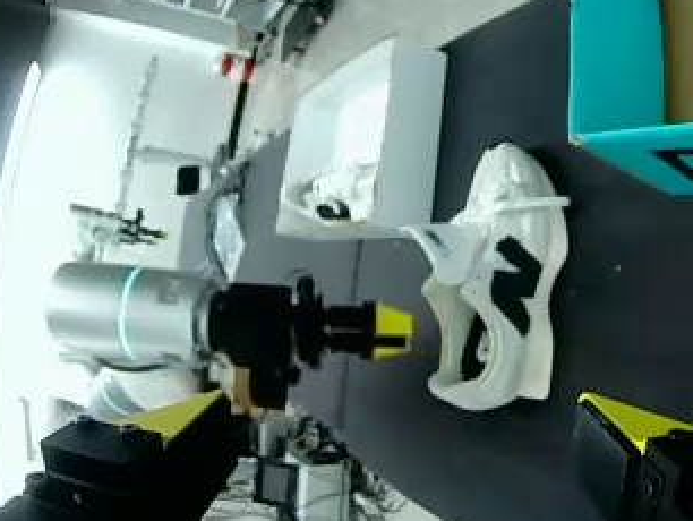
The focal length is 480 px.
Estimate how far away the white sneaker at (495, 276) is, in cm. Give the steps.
Actual span ~ 14.2 cm
Opposite edges: (423, 287), (560, 267)
Span in the image = sqrt((560 - 423)**2 + (287 - 267)**2) = 138 px
Depth = focal length * actual span / span in the image = 480 * 14.2 / 138 = 49.4 cm
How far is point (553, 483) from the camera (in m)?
0.44
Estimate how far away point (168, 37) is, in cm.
443.2
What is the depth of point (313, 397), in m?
0.93
